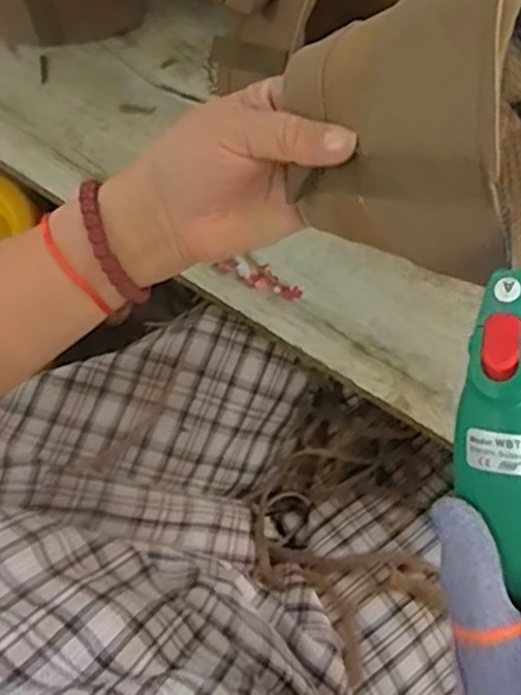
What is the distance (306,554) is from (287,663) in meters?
0.11

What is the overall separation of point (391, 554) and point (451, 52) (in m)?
0.38

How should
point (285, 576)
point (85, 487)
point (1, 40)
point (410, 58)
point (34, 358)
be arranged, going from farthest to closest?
point (1, 40)
point (285, 576)
point (85, 487)
point (34, 358)
point (410, 58)

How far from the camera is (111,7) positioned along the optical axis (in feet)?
1.95

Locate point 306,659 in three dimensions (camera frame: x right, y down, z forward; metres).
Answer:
(0.031, 0.195, 0.492)

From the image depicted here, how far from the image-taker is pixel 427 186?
28.7 centimetres

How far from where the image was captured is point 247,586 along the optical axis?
51.7 cm

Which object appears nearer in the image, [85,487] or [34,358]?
[34,358]

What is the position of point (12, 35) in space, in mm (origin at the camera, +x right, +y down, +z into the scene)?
(-206, -261, 600)

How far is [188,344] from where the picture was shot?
534 millimetres

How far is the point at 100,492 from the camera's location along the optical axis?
49.7 cm

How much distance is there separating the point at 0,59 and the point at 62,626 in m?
0.49

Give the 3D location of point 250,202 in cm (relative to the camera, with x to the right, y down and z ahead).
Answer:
(-0.4, -7.1, 34.6)

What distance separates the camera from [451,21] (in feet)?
0.89

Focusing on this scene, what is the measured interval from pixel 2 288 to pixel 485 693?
0.880ft

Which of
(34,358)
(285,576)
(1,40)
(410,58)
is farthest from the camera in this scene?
(1,40)

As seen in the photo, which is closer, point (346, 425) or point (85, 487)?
point (85, 487)

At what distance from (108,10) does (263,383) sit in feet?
1.11

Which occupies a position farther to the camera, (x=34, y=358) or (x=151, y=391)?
(x=151, y=391)

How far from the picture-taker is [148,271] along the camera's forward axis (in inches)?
14.43

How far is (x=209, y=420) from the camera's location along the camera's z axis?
53.4cm

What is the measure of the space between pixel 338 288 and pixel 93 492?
0.22 metres

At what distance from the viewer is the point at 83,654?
29.1 cm
